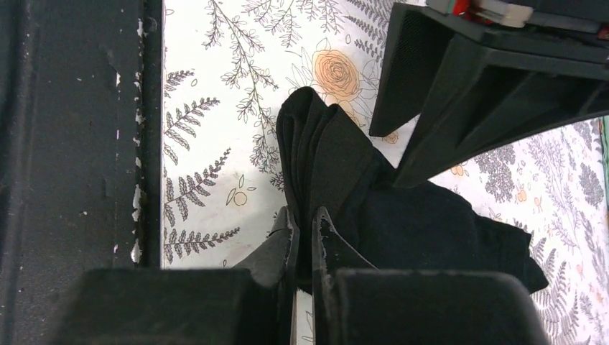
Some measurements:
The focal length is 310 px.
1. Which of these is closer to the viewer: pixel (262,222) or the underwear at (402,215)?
pixel (262,222)
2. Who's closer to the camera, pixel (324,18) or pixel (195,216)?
pixel (195,216)
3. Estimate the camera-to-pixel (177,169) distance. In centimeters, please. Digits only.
15.4
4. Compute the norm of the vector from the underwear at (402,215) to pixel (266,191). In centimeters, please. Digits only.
9.2
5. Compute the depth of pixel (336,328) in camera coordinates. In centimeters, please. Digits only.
3.3
